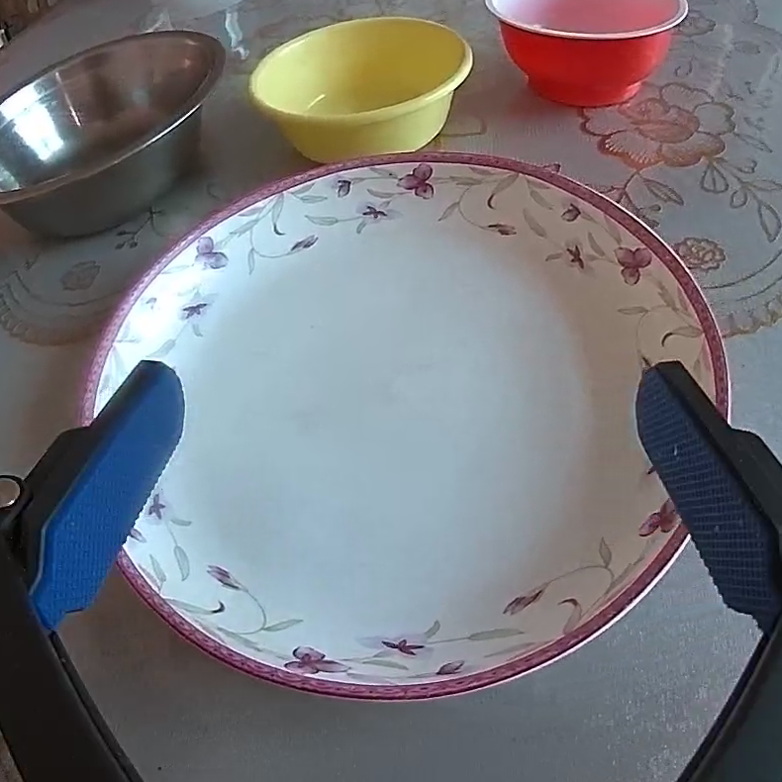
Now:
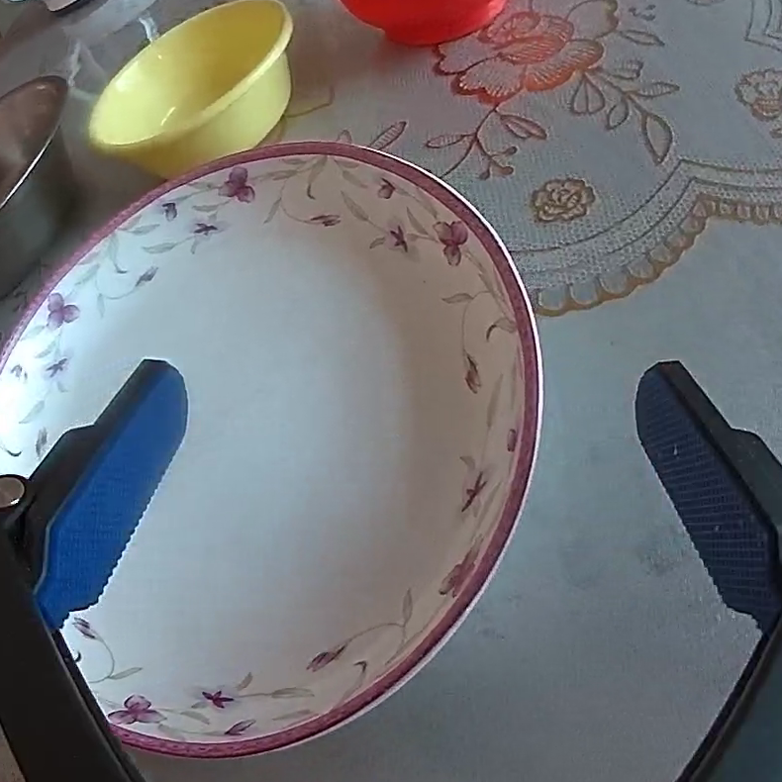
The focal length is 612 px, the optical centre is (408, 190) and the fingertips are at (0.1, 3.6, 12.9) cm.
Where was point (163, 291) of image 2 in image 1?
[323, 261]
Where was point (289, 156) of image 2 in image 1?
[476, 166]
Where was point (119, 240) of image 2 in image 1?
[285, 202]
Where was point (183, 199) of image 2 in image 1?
[359, 180]
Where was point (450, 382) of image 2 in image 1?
[627, 376]
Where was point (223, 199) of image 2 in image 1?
[400, 190]
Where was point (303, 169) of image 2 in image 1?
[490, 180]
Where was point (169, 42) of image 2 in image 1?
[335, 35]
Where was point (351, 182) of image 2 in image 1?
[536, 201]
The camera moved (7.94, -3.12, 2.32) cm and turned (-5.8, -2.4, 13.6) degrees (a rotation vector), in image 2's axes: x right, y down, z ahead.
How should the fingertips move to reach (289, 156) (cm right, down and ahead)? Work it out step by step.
Match in image 1: (476, 166)
Lens distortion: small
Corrected for the turn = (476, 166) rotated by (5.8, 2.4, -13.6) degrees = (488, 85)
Parallax in x = 488 − 289 = 199 px
Pixels from centre = 488 − 408 = 80 px
Depth = (focal length × move right − pixels from centre × move ahead) ÷ parallax = (612 × 7.94 − 80 × 2.32) ÷ 199 = (4859.28 − 185.6) ÷ 199 = 4673.68 ÷ 199 = 23.5 cm
Right of the camera = (x − centre x) × depth ÷ focal length = (289 − 408) × 23.5 ÷ 612 = -4.6 cm
Down from the camera = (y − centre y) × depth ÷ focal length = (156 − 190) × 23.5 ÷ 612 = -1.3 cm
From the fingertips = (right, down, depth) − fingertips = (-4.6, -1.3, 23.5) − (0.1, 3.6, 12.9) = (-4.7, -4.9, 10.6) cm
If I closed now, would that point be between the fingertips? no
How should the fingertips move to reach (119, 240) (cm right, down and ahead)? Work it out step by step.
Match in image 1: (285, 202)
Lens distortion: too large to triangulate
Estimated depth ≈ 23.9 cm
Right of the camera ≈ -12.3 cm
Down from the camera ≈ 2.1 cm
From the fingertips = (right, down, depth) − fingertips = (-12.3, 2.1, 23.9) − (0.1, 3.6, 12.9) = (-12.4, -1.5, 11.0) cm
If I closed now, would that point be between the fingertips? no
